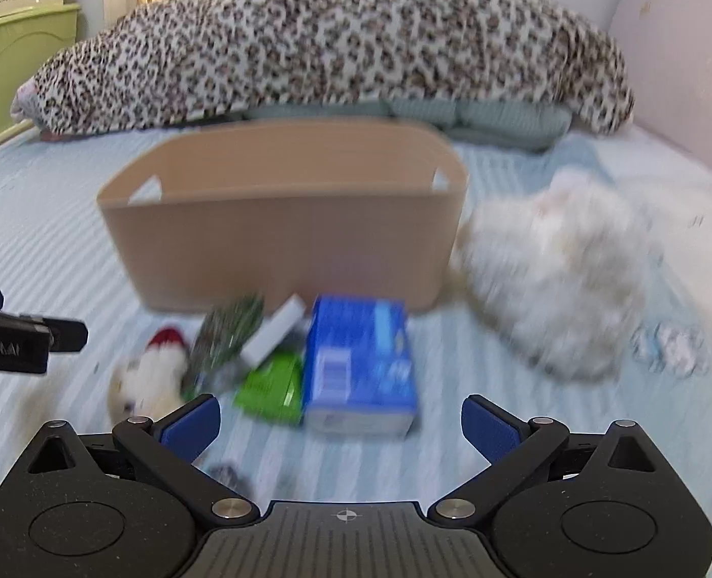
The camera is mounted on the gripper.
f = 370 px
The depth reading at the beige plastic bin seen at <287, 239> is 25.4 centimeters.
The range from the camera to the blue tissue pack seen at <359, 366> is 23.0 centimeters.
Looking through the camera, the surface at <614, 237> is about 20.5 centimeters away.
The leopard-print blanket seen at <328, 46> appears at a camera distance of 60.0 centimeters.
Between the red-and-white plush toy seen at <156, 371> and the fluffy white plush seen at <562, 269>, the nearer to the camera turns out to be the red-and-white plush toy.
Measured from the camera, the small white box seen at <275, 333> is 25.8 centimeters away.
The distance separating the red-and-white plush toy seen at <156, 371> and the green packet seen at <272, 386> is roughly 7.8 centimeters.
